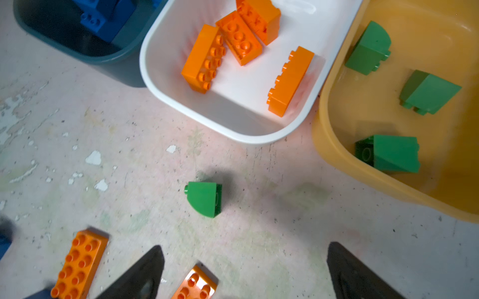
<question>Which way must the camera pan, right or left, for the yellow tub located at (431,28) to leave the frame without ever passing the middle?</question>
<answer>left</answer>
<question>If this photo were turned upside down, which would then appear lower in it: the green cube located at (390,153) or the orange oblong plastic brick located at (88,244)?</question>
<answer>the green cube</answer>
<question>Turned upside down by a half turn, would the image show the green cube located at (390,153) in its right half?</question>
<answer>no</answer>
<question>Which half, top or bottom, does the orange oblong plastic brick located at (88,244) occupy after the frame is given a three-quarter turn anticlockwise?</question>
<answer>top</answer>
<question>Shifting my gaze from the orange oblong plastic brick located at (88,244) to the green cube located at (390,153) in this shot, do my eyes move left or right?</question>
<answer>right</answer>
